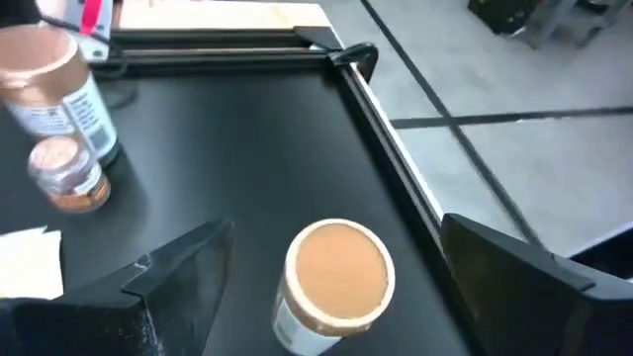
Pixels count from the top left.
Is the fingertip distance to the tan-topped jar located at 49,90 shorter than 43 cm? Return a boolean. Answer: true
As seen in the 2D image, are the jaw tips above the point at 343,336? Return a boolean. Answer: true
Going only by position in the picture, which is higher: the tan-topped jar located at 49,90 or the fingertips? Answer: the tan-topped jar located at 49,90
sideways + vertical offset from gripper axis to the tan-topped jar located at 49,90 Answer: left 19.6 cm, up 3.3 cm
